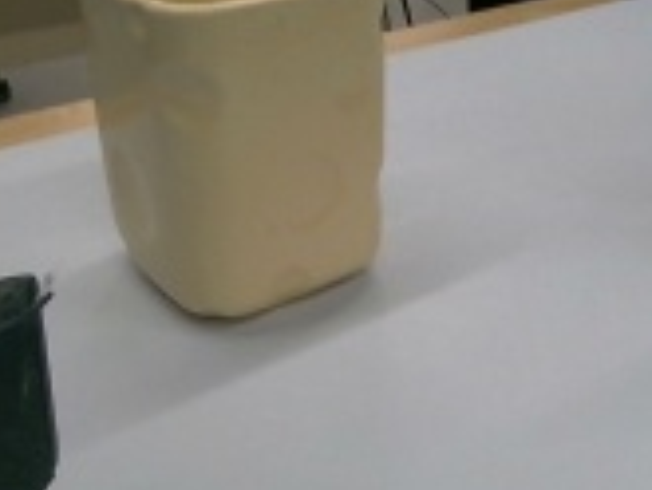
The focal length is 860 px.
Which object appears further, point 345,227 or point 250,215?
point 345,227

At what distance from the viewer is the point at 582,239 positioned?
0.344 metres

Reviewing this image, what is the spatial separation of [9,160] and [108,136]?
5.87 inches

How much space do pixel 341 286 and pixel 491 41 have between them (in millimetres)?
312

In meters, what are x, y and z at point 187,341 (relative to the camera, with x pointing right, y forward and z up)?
(-0.046, 0.289, -0.033)

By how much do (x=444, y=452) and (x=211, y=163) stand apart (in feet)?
0.359

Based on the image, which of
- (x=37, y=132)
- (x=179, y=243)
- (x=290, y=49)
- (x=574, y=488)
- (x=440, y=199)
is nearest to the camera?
(x=574, y=488)

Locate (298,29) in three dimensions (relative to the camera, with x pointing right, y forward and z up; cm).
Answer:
(-0.8, 25.5, 6.4)

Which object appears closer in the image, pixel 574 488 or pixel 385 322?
pixel 574 488

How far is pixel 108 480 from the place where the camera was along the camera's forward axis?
0.236 meters

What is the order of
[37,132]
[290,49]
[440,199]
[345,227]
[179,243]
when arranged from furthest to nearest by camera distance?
[37,132], [440,199], [345,227], [179,243], [290,49]

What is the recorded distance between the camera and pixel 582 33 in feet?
1.913

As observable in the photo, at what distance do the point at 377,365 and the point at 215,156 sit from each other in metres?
0.084

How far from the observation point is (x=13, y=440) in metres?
0.085

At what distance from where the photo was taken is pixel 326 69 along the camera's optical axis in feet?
0.874

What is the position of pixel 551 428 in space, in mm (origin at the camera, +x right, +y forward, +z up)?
(66, 248, -54)

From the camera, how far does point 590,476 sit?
0.232 meters

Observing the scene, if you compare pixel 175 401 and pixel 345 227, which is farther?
pixel 345 227

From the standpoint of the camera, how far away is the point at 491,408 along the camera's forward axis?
0.842 feet

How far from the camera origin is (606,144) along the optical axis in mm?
423

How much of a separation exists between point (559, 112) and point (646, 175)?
0.083 m

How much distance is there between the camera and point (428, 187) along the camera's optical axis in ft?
1.270

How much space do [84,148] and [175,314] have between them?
6.34 inches
